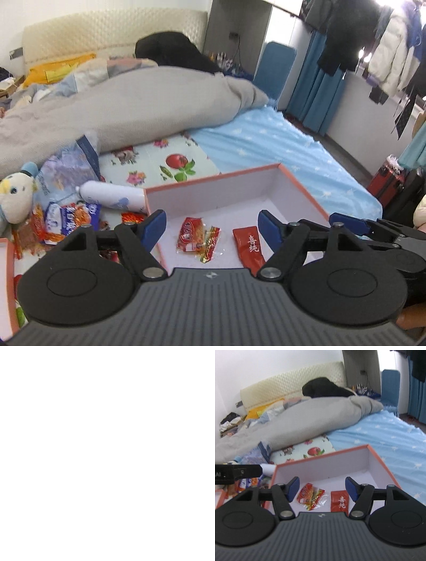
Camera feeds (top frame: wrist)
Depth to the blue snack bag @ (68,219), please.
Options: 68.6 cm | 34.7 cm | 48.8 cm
34.7 cm
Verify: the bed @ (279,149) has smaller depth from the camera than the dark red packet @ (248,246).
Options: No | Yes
No
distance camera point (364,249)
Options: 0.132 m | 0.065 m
0.065 m
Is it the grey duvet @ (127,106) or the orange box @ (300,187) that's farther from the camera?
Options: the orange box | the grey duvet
the grey duvet
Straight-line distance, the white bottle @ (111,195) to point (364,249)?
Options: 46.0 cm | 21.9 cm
46.0 cm
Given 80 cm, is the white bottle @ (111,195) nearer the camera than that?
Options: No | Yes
Yes
